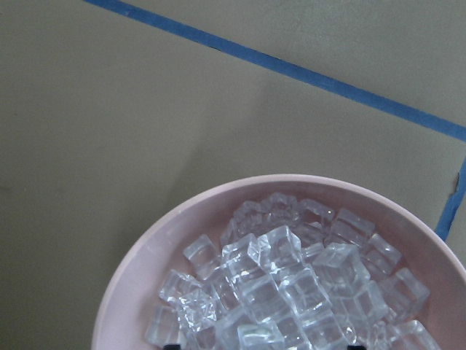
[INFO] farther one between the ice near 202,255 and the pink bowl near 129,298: the ice
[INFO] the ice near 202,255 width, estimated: 0.019 m
